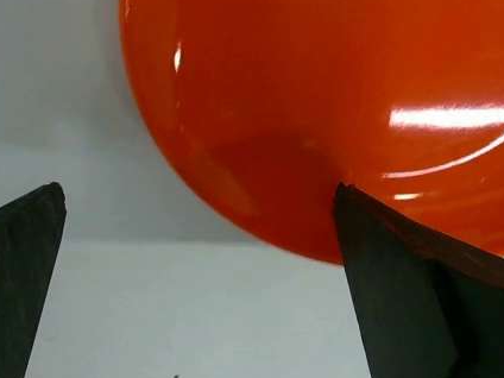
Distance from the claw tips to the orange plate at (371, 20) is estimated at 73mm.
